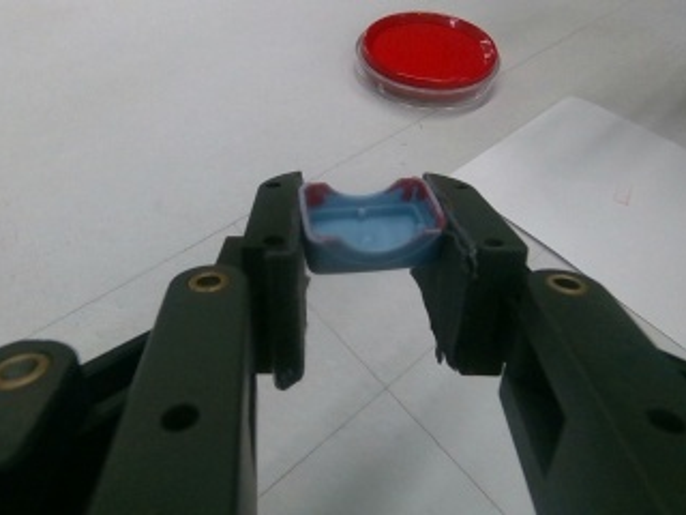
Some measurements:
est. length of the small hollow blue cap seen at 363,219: 23 mm
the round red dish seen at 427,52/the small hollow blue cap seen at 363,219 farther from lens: The round red dish
